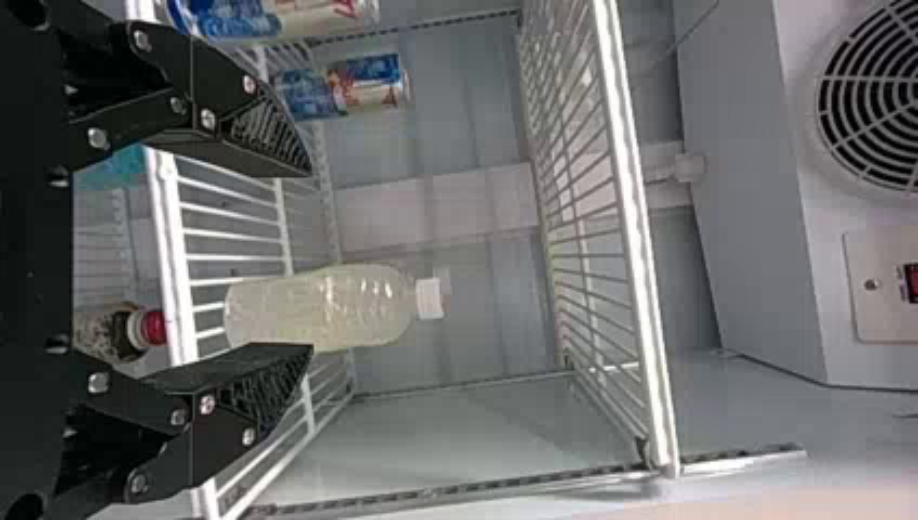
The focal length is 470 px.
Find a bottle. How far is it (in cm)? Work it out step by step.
Location: (338, 308)
Opposite edges: (227, 321), (439, 296)
Apparent span = √((439 - 227)² + (321 - 296)²) = 213 px
True span ≈ 15.2 cm
Distance = focal length · true span / apparent span = 470 · 15.2 / 213 = 33.5 cm
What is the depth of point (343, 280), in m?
0.34
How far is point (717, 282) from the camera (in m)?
0.57
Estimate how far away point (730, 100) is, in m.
0.49
